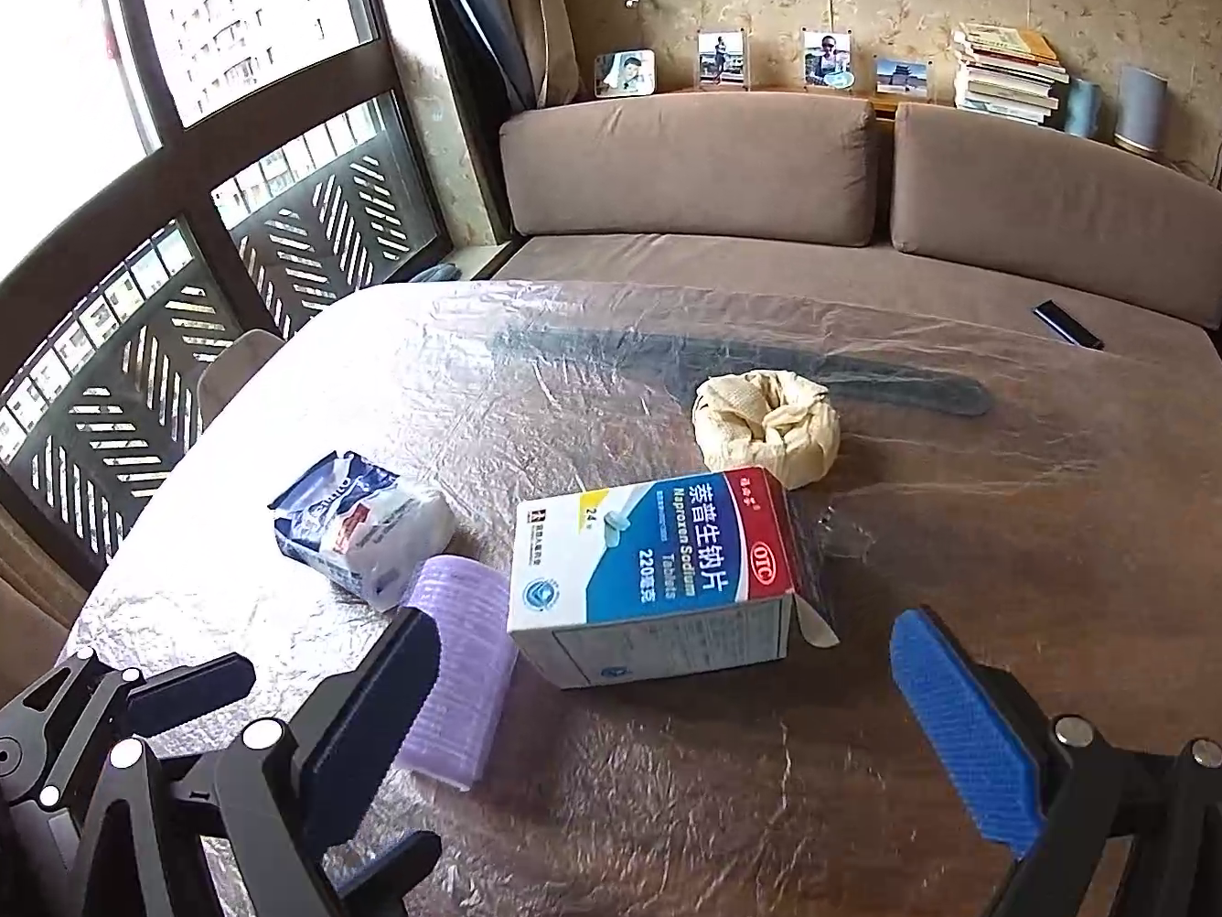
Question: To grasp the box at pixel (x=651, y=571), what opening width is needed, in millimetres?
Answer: 78

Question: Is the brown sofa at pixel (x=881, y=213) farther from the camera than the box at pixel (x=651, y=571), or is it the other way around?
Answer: brown sofa

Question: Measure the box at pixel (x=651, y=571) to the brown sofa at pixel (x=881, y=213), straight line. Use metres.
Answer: 1.316

